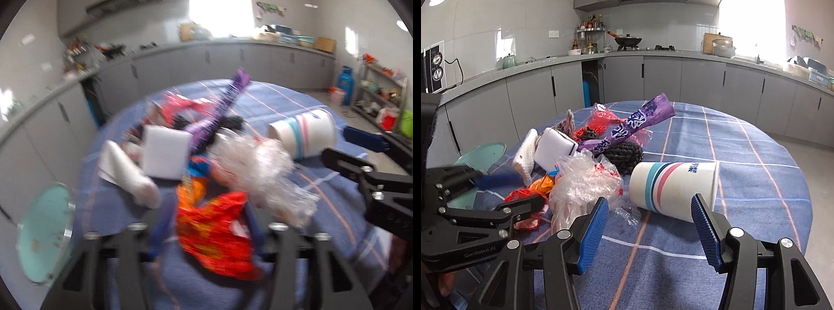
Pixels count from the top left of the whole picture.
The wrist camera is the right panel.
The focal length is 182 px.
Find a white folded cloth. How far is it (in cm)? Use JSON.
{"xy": [526, 151], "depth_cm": 21.9}
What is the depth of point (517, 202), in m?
0.123
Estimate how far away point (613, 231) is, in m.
0.166
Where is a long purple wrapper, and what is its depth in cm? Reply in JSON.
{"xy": [632, 125], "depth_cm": 26.0}
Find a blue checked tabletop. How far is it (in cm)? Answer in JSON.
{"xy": [753, 166], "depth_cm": 26.8}
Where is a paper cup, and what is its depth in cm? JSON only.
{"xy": [674, 190], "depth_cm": 16.1}
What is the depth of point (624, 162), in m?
0.256
